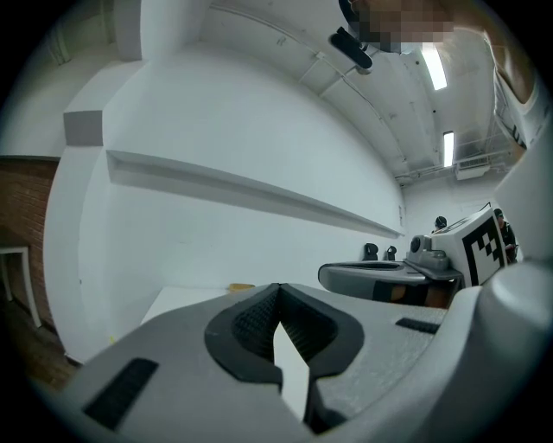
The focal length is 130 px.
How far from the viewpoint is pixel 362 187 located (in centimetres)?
154.8

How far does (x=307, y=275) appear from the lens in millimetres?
1122

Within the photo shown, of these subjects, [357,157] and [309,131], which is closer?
[309,131]

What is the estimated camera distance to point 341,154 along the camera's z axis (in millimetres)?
1370

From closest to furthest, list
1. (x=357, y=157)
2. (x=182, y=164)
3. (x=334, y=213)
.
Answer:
(x=182, y=164)
(x=334, y=213)
(x=357, y=157)

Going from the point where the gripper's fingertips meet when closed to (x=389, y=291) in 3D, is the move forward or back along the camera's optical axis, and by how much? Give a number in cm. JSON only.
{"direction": "back", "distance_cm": 2.9}

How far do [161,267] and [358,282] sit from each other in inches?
37.02

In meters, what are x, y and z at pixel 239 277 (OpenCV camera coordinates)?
(-0.257, 0.391, 0.834)

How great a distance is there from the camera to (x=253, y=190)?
0.94 meters

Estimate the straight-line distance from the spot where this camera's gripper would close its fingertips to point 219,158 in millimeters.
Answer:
796

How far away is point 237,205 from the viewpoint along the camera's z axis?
874mm

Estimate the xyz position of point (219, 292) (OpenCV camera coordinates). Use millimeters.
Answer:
(-357, 447, 714)

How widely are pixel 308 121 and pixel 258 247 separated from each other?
132.4 cm

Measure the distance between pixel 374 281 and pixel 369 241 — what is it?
2.22 meters

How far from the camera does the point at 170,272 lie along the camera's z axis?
62.6cm

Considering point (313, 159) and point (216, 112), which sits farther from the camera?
point (313, 159)

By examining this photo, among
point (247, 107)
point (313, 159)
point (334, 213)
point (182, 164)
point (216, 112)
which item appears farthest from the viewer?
point (334, 213)

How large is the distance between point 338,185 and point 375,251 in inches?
50.68

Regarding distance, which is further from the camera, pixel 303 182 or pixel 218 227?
pixel 303 182

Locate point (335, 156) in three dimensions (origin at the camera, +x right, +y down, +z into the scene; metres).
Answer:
(0.647, -0.713, 1.293)

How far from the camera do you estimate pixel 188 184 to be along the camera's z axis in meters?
0.72

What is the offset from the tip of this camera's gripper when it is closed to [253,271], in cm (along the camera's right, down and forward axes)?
(-17.7, 31.0, 77.7)

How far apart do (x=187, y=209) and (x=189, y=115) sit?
0.61 m

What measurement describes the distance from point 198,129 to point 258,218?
2.351 feet

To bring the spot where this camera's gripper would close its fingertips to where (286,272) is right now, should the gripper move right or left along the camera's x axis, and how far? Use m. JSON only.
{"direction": "right", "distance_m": 0.066}

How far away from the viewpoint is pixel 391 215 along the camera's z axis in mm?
2233

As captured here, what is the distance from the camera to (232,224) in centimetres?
84.9
